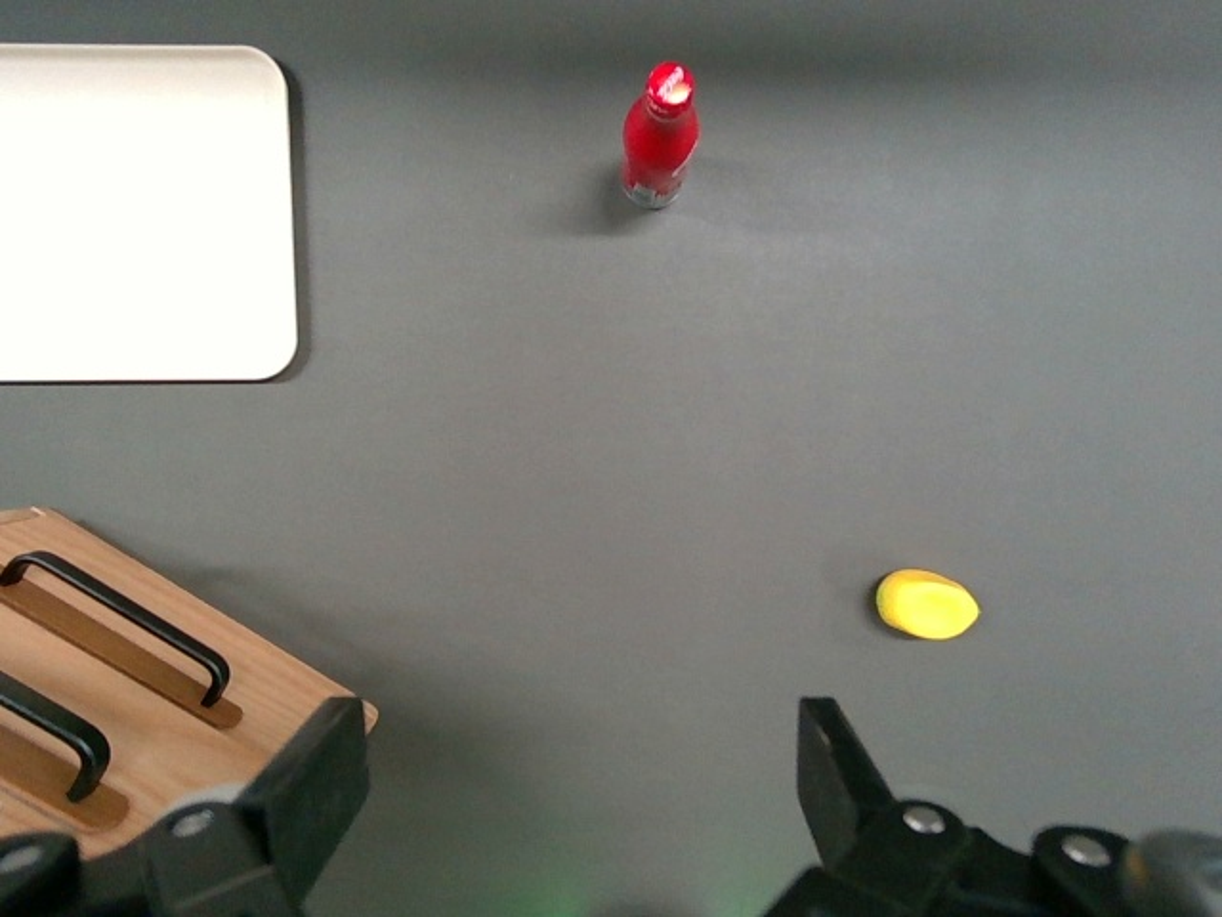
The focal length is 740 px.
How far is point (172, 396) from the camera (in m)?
0.62
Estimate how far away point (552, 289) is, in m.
0.62
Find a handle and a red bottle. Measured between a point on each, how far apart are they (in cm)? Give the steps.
Handle: at (48, 562), depth ≈ 50.6 cm
Red bottle: at (659, 125), depth ≈ 46.7 cm
Difference in the image plane ≈ 50.9 cm
Depth difference = 50.6 - 46.7 = 3.9 cm
Distance = √(difference in the image plane² + depth difference²) = √(50.9² + 3.9²) = 51.0 cm
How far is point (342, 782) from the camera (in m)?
0.13
